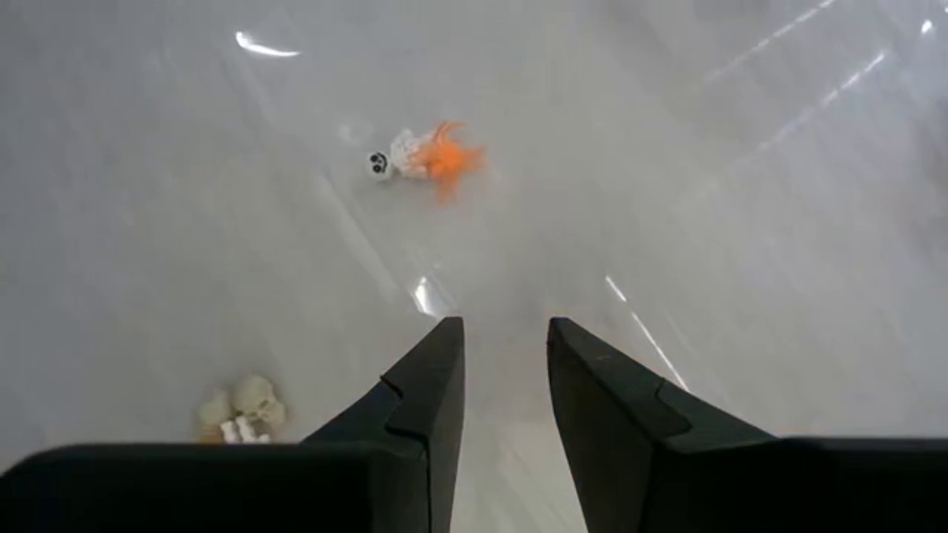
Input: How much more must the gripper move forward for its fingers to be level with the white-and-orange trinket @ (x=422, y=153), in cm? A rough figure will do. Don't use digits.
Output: eleven centimetres
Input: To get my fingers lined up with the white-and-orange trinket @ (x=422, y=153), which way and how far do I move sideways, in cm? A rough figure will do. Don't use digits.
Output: three centimetres left
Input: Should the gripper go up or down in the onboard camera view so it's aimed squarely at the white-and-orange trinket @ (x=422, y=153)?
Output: up
